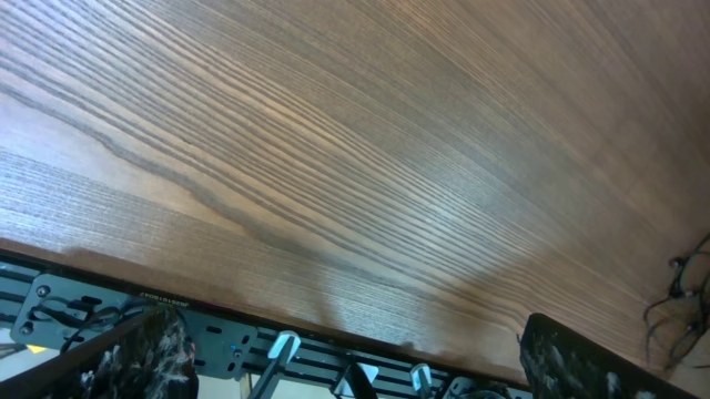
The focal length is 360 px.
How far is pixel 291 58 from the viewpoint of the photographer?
1.107 feet

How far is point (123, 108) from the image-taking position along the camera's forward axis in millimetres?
303

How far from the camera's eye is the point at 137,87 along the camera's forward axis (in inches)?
11.88

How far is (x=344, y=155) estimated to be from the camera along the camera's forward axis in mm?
383

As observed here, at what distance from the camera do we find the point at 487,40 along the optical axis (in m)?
0.403

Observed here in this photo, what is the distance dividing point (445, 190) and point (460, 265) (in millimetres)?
113

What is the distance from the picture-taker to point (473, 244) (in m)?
0.481

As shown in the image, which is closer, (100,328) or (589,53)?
(100,328)

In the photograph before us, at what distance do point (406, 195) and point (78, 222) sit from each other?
1.067 feet

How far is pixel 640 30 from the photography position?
18.80 inches

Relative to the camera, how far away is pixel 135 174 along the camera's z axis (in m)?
0.320

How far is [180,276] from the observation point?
36.1 cm

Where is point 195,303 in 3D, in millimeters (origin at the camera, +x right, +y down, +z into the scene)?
(-164, 106, 368)

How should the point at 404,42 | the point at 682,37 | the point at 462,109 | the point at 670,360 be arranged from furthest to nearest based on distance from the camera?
the point at 670,360 > the point at 682,37 > the point at 462,109 > the point at 404,42

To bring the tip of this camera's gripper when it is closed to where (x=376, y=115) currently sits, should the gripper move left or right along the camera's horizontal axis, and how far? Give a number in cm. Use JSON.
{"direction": "right", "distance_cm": 2.3}

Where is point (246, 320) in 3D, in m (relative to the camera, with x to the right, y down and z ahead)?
(-0.114, 0.127, 0.377)

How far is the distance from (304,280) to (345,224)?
8.0 cm

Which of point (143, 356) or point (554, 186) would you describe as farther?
point (554, 186)

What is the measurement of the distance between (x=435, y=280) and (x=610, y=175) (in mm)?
318

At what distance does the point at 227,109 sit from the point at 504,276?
42.8 cm

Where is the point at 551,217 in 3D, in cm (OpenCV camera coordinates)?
(28.3, 2.5, 51.7)

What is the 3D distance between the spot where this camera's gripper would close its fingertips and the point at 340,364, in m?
0.383

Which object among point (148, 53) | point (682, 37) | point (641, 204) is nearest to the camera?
point (148, 53)

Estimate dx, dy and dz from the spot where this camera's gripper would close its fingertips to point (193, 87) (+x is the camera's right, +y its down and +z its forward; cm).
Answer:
(-14.2, -13.4, 22.1)

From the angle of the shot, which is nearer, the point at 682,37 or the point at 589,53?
the point at 589,53

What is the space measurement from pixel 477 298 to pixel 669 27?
46.1cm

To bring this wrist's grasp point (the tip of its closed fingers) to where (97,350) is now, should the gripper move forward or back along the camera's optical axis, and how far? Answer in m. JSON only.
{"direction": "back", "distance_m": 0.029}
